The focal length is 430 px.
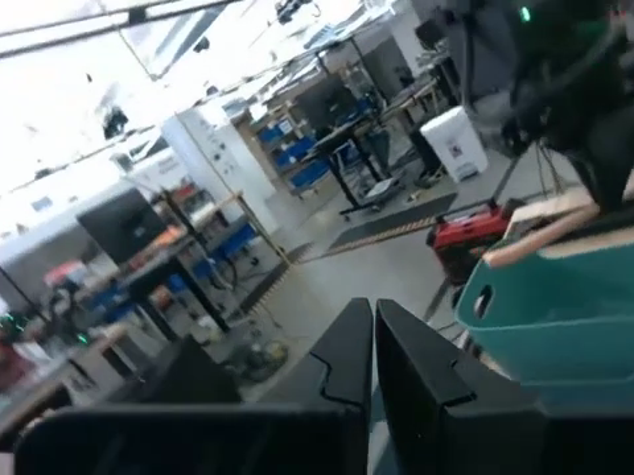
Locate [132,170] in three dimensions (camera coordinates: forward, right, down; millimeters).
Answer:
(4931, -2089, -758)

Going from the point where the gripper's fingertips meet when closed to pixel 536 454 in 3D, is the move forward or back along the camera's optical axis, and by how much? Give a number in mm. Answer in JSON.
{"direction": "back", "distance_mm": 72}

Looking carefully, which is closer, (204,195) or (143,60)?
(143,60)

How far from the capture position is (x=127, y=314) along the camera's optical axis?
328.8 centimetres

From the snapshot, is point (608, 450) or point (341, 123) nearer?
point (608, 450)

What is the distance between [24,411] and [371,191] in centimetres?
379.7

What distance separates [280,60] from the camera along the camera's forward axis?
18.418 feet

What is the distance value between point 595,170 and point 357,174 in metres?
5.15

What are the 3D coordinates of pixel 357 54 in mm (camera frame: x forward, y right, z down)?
(5489, 520, -2353)

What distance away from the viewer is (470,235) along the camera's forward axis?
208.6 cm

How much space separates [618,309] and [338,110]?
14.540 ft

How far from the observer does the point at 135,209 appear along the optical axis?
3213mm

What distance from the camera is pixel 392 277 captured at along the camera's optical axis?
3.06 m

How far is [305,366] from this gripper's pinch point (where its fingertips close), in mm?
43

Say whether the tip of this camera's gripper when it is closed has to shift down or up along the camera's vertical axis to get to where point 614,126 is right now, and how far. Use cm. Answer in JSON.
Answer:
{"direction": "up", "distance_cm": 9.6}

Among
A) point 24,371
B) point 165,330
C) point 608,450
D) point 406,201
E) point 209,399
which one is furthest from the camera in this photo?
point 406,201

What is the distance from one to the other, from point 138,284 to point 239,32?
12.215 ft

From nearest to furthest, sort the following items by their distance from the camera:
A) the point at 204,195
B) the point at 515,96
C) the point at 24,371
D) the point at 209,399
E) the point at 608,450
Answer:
the point at 608,450 → the point at 515,96 → the point at 209,399 → the point at 24,371 → the point at 204,195

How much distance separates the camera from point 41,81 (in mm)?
4243

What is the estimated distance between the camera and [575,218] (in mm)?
394

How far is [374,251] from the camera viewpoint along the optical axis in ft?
12.15

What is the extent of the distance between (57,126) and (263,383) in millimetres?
3549

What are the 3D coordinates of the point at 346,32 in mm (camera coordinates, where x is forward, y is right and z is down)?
(5459, 382, -2627)

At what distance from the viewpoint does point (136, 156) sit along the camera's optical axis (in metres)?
4.98

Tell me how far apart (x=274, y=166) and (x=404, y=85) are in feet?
6.63

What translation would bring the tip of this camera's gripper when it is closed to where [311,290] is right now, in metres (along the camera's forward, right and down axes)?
(3.627, -0.064, 0.445)

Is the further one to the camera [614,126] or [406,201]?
[406,201]
